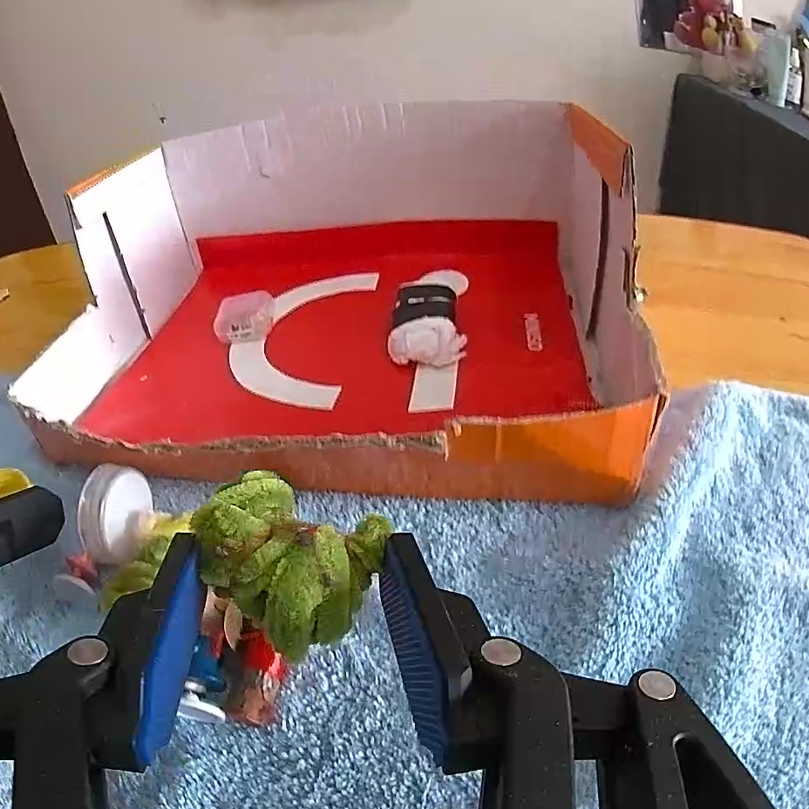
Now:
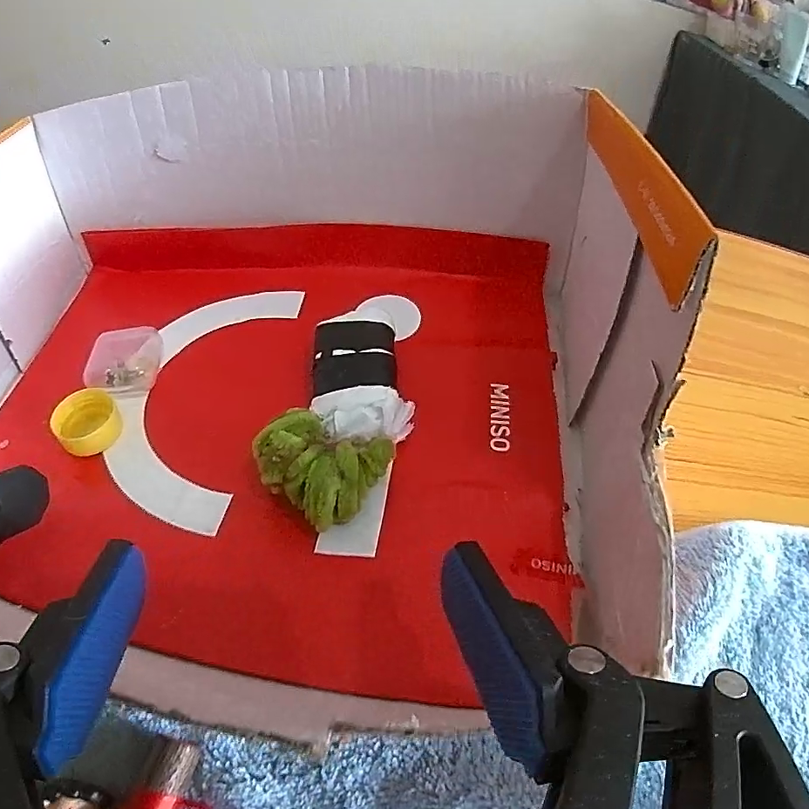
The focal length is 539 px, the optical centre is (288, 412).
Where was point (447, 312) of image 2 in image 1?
[488, 276]
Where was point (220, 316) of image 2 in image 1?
[316, 291]
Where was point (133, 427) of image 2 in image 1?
[257, 357]
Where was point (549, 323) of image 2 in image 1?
[564, 279]
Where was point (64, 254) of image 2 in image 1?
[182, 253]
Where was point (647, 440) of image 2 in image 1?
[629, 297]
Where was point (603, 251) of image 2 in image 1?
[589, 206]
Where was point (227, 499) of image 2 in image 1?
[337, 388]
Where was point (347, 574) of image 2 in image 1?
[434, 420]
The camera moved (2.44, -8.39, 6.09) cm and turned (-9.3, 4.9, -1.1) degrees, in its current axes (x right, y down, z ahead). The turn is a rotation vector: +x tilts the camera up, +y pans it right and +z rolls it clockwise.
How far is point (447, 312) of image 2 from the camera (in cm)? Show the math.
Match in image 1: (488, 276)
Lens distortion: too large to triangulate
Estimated depth ≈ 23.9 cm
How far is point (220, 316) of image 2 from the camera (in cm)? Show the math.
Match in image 1: (316, 291)
Lens distortion: small
Without the rotation = (316, 291) rotated by (9.3, -4.9, 1.1) degrees = (273, 195)
Disparity in y = 195 − 316 = -121 px
Pixels from centre = 195 − 412 = -217 px
Depth = (focal length × move down − pixels from centre × move ahead) ÷ disparity = (539 × (-8.39) − (-217) × 6.09) ÷ (-121) = (-4522.21 − (-1321.53)) ÷ (-121) = -3200.68 ÷ (-121) = 26.5 cm
